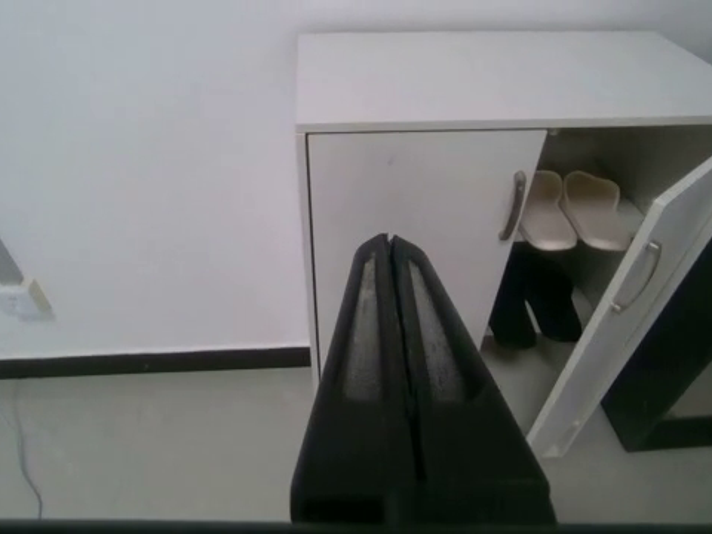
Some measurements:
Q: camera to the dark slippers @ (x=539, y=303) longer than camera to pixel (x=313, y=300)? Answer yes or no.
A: yes
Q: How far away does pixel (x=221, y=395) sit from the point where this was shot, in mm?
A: 1160 millimetres or so.
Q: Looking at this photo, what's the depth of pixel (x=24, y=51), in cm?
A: I'd say 67.9 centimetres.
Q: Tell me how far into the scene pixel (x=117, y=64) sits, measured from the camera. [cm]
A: It's 70.4 centimetres away.
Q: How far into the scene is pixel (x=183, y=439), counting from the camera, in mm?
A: The camera is 1087 millimetres from pixel (x=183, y=439).
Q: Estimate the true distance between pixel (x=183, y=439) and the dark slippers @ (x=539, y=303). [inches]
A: I'd say 32.5 inches.
